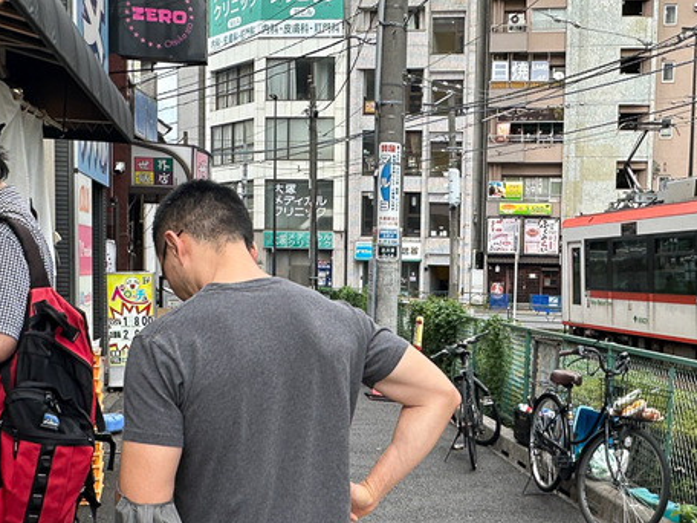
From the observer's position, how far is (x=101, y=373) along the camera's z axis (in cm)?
1098

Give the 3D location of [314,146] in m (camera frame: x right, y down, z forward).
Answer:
(-1.16, -4.11, 34.08)

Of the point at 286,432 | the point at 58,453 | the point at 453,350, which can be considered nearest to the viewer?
the point at 286,432

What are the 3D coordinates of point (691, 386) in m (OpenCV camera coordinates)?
(2.26, 0.82, 5.85)

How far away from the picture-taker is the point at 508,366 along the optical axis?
10.2m

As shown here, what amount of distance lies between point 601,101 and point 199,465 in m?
46.7

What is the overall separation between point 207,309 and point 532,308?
4613 cm

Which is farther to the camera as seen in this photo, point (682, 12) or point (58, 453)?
point (682, 12)

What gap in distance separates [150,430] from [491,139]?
47082 millimetres

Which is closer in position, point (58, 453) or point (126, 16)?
point (58, 453)

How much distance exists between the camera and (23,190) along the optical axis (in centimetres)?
693

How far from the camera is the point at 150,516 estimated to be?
6.52 feet

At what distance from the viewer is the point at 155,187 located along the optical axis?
20.0 m

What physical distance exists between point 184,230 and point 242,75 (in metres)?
53.2

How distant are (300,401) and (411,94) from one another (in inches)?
1927

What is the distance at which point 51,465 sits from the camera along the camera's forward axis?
2.78 m

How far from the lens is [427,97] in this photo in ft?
159

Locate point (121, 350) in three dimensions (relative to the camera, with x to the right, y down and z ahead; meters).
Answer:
(-2.67, 1.08, 11.39)

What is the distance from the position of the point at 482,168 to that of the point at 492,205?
2.32 metres

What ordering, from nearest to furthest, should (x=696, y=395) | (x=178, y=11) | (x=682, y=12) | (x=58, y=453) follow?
(x=58, y=453) < (x=696, y=395) < (x=178, y=11) < (x=682, y=12)

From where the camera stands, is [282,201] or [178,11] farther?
[282,201]

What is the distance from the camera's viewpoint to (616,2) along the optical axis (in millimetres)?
46223

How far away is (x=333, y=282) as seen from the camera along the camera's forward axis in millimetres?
51014
